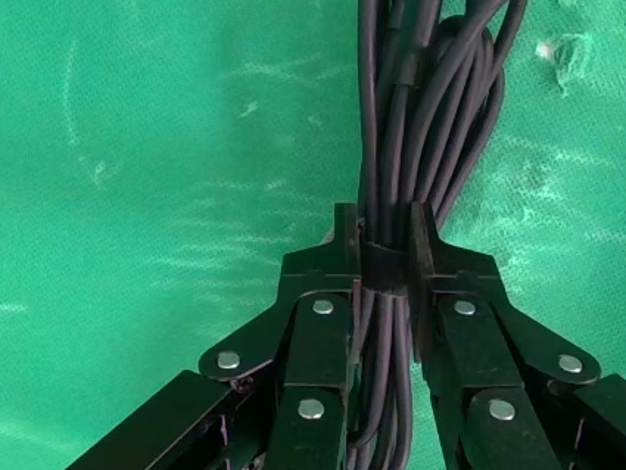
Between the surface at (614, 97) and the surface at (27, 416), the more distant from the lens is the surface at (27, 416).
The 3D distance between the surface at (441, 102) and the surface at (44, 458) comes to 174 millimeters.
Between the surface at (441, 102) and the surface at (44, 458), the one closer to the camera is the surface at (441, 102).
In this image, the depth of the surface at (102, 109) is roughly 192 millimeters.
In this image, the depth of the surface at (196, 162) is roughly 193 millimeters.
